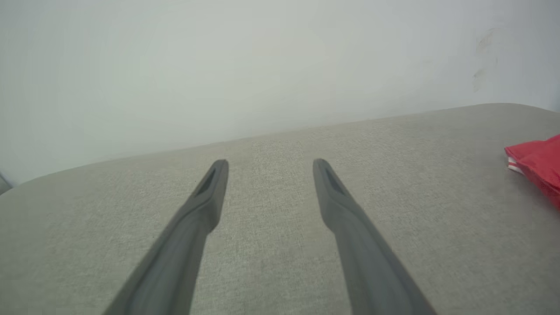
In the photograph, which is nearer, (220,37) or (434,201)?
(434,201)

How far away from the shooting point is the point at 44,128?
497 mm

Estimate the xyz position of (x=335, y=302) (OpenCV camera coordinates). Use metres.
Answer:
(0.040, 0.109, 0.149)

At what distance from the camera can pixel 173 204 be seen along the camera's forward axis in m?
0.246

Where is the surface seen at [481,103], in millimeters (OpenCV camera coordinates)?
(648, -154, 657)

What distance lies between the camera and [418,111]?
25.03 inches

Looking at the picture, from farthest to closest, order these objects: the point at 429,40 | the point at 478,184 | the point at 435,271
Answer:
the point at 429,40
the point at 478,184
the point at 435,271

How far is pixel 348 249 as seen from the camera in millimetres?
67

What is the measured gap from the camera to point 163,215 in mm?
232

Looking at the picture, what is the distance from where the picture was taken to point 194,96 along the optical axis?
0.516m

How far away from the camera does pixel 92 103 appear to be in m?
0.487

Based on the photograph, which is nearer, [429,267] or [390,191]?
[429,267]

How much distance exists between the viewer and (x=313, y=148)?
1.088ft

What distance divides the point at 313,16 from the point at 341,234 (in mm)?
520

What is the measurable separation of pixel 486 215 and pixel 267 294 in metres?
0.218

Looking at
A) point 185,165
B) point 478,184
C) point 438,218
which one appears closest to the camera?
point 438,218

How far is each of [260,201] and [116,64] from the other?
473 mm

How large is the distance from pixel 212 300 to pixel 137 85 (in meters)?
0.506

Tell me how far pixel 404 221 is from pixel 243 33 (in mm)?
467

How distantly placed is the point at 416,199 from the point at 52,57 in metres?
0.716

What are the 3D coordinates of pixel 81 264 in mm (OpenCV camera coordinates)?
(-185, 106, 186)

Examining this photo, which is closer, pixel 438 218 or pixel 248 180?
pixel 438 218

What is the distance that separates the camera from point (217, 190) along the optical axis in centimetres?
8.7
